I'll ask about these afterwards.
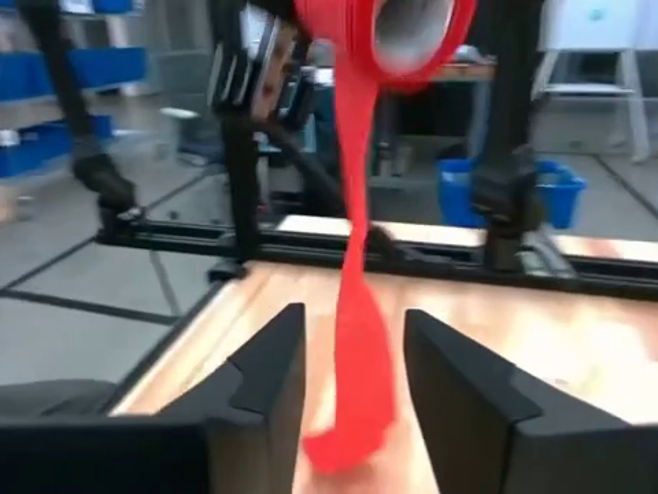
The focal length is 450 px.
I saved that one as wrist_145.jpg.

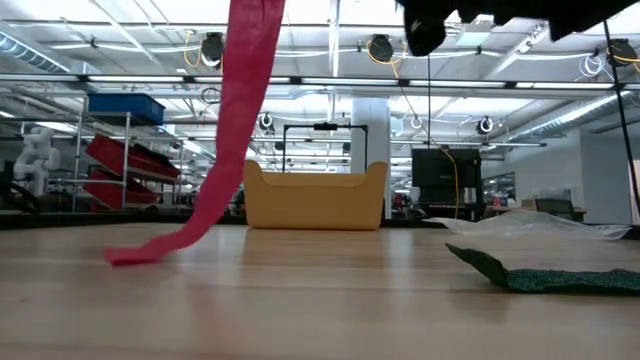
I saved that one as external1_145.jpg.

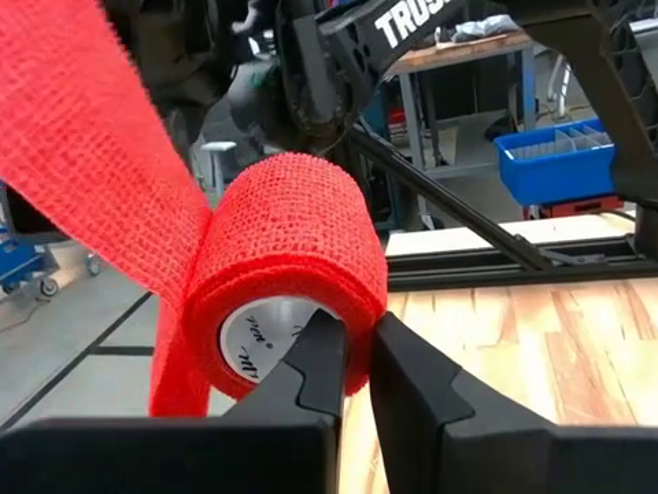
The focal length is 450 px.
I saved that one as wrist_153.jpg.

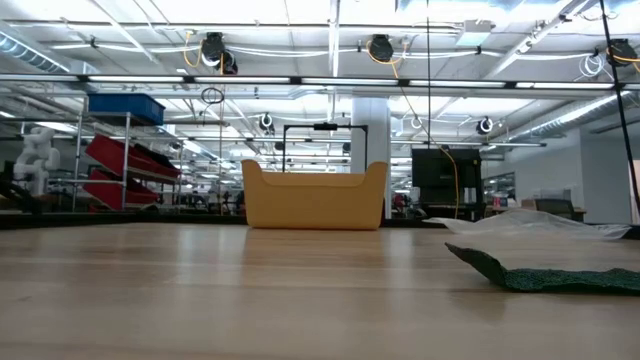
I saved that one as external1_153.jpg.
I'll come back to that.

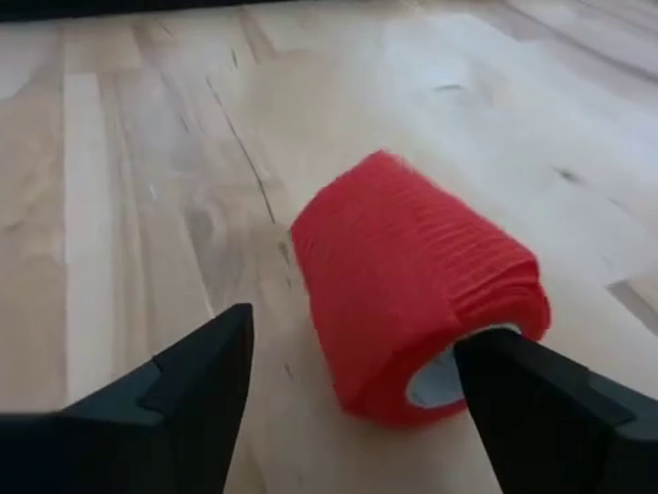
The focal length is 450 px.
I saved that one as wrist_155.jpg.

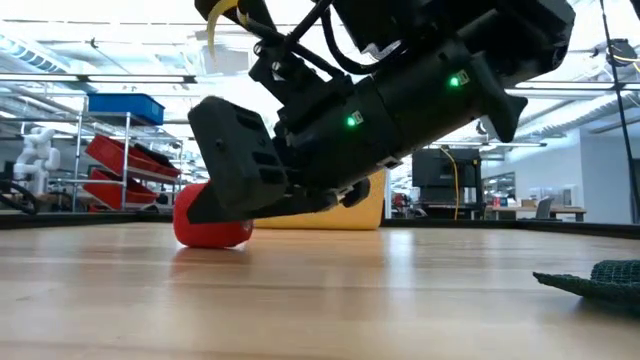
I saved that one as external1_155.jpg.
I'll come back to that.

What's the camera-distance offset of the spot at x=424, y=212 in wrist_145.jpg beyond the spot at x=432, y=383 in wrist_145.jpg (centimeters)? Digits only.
271

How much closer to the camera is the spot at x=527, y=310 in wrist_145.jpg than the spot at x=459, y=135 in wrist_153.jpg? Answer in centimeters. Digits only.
245

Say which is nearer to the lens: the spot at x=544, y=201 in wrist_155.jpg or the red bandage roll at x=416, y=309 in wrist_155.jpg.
red bandage roll at x=416, y=309 in wrist_155.jpg

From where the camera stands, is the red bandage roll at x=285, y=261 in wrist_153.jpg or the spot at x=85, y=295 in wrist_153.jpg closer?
red bandage roll at x=285, y=261 in wrist_153.jpg

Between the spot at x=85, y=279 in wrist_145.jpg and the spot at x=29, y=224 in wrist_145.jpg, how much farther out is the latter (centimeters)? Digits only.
68

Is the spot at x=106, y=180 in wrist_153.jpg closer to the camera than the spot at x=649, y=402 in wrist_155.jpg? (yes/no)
No

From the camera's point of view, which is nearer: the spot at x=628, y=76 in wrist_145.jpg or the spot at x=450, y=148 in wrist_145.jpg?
spot at x=450, y=148 in wrist_145.jpg

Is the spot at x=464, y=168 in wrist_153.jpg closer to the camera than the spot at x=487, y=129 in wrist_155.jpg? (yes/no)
No

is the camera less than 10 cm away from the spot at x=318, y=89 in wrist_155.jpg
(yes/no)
No

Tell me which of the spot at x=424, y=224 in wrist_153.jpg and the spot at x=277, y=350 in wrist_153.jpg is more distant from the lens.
spot at x=424, y=224 in wrist_153.jpg

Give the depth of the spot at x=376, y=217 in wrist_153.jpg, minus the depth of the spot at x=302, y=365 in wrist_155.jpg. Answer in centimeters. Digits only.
253

